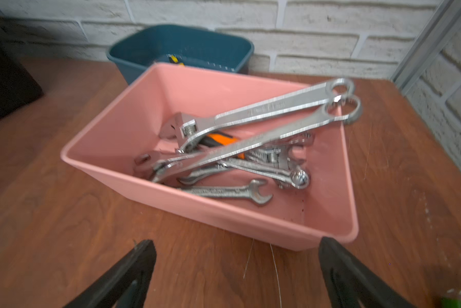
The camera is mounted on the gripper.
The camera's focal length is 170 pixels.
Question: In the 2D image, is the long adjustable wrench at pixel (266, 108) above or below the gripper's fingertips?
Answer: The long adjustable wrench at pixel (266, 108) appears above the gripper's fingertips in the 2D image.

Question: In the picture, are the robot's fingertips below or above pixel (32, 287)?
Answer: In the picture, the robot's fingertips are above pixel (32, 287).

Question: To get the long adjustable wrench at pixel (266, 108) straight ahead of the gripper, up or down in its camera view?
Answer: Go up.

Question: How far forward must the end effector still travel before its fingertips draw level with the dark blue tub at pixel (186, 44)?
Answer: Estimated 39.1 centimetres.

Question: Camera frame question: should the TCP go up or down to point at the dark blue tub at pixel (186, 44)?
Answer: Direction: up.

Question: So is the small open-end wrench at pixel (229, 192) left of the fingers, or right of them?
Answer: Pretty sure it's left.

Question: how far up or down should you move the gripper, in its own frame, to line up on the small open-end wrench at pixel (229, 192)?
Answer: For the arm to point straight at the small open-end wrench at pixel (229, 192), its up/down shift in the gripper's own frame is 4.4 centimetres down.

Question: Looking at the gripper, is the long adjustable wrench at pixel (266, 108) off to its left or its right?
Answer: From what I can see, right.

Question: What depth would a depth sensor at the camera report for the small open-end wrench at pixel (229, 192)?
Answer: The small open-end wrench at pixel (229, 192) sits about 20.7 centimetres away.

